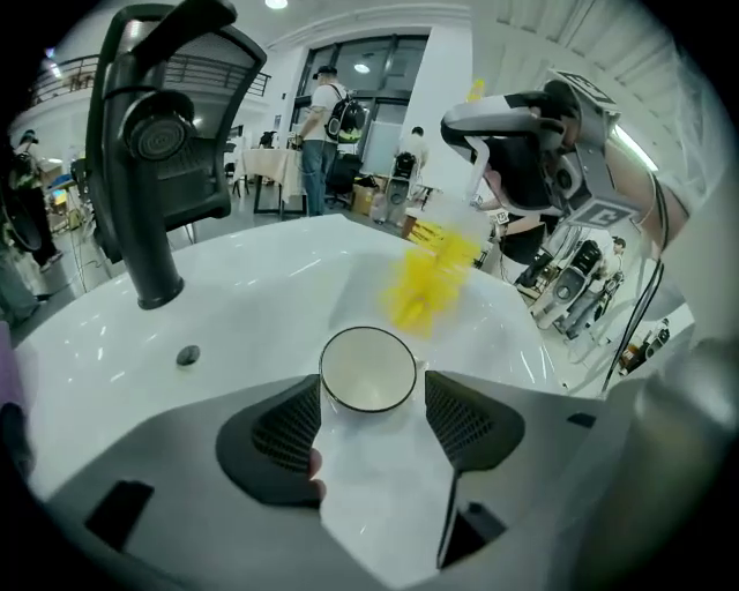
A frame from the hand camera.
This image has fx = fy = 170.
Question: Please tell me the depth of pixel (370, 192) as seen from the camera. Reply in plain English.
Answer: Seen from the camera, pixel (370, 192) lies at a depth of 275.3 centimeters.

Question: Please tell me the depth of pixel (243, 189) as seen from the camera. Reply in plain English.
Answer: Seen from the camera, pixel (243, 189) lies at a depth of 248.0 centimeters.

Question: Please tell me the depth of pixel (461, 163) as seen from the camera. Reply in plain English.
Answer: Seen from the camera, pixel (461, 163) lies at a depth of 243.4 centimeters.

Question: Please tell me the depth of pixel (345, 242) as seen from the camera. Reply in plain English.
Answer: Seen from the camera, pixel (345, 242) lies at a depth of 26.8 centimeters.

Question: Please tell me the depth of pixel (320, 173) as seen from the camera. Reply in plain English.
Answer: Seen from the camera, pixel (320, 173) lies at a depth of 150.3 centimeters.

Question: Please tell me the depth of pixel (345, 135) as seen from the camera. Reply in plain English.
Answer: Seen from the camera, pixel (345, 135) lies at a depth of 124.1 centimeters.

